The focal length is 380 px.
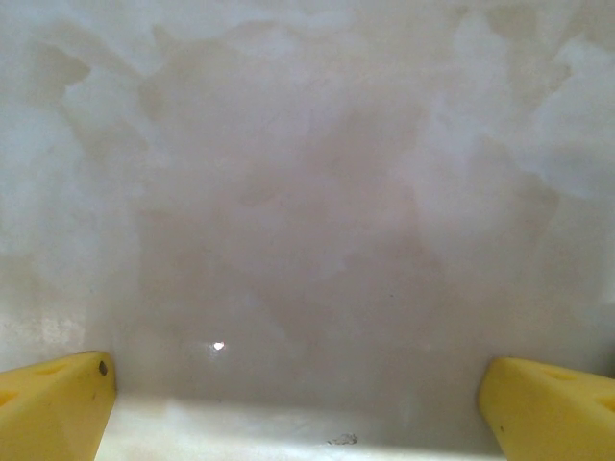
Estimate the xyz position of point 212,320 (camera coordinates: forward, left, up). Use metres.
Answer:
(0.091, 0.021, -0.021)

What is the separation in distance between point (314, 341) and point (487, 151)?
0.06m

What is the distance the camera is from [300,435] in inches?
3.76

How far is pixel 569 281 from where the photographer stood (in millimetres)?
86

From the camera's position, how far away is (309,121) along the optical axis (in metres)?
0.08

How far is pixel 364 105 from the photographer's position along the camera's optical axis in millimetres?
81

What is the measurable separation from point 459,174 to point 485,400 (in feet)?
0.18

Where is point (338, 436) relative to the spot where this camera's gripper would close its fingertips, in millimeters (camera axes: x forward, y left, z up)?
(1, -9, -17)

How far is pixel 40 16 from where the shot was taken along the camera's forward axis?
0.265 feet

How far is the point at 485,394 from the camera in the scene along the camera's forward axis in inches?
3.65

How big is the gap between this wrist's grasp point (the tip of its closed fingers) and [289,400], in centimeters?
0.8

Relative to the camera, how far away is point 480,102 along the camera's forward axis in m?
0.08

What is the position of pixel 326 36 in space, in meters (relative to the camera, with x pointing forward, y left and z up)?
(0.079, -0.005, 0.042)

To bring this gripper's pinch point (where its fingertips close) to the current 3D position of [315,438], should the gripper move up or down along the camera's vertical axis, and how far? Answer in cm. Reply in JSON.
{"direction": "down", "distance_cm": 1.8}

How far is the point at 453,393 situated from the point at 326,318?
3.7 centimetres

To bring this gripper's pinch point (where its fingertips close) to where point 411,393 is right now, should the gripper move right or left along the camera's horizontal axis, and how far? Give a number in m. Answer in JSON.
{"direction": "right", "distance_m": 0.026}

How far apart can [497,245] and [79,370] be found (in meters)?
0.10

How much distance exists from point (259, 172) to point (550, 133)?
63 millimetres

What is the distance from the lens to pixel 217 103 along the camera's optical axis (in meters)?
0.08

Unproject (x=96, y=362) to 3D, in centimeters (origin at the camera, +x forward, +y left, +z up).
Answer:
(8.6, 4.7, -3.0)

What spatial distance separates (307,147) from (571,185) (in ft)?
0.19

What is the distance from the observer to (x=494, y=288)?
0.09 meters
